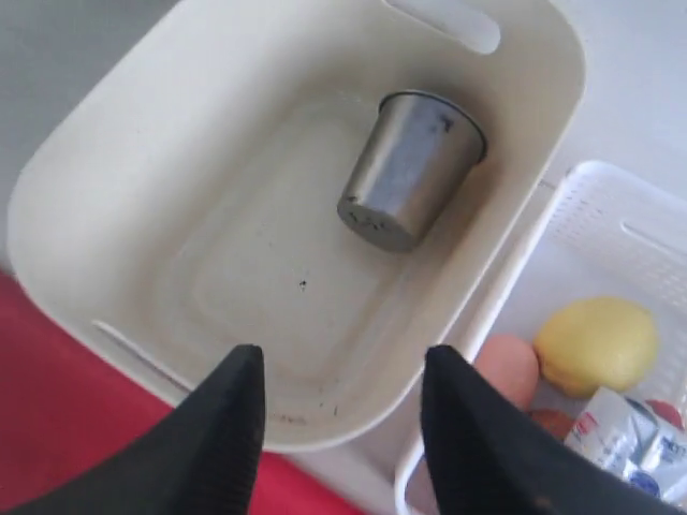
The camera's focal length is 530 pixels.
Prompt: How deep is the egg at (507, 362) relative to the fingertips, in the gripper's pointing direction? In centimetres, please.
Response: 15.1 centimetres

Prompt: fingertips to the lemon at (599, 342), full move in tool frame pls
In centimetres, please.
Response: 13.7 centimetres to the right, then 7.9 centimetres down, then 14.4 centimetres forward

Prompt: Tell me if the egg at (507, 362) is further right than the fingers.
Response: Yes

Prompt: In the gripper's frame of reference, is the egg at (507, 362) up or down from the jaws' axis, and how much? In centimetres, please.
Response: 9.5 centimetres down

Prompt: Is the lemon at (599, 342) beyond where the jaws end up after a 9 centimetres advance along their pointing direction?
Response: Yes

